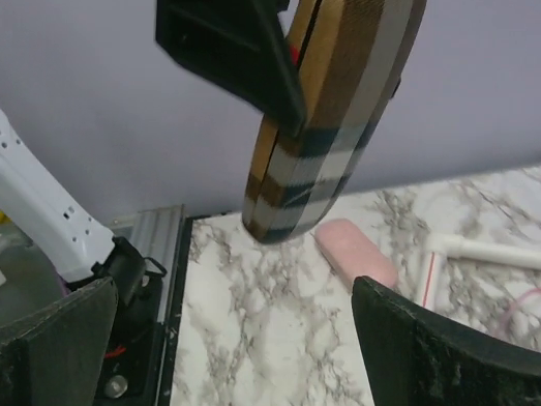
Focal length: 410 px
[request] Give the horizontal offset in the image from the fingertips to the pink case near [351, 253]. Measure in m. Round it.
[reply] right by 0.15 metres
[request] Figure out whether the brown plaid case near [353, 30] lies left or right of the hand.
[reply] right
[request] Please report the distance between the lens and the pink case near [351, 253]. Measure in m. Round it.
[reply] 0.56 metres
[request] From where this photo was taken, how far away is the brown plaid case near [353, 30]? Measure in m. Round it.
[reply] 0.15 metres
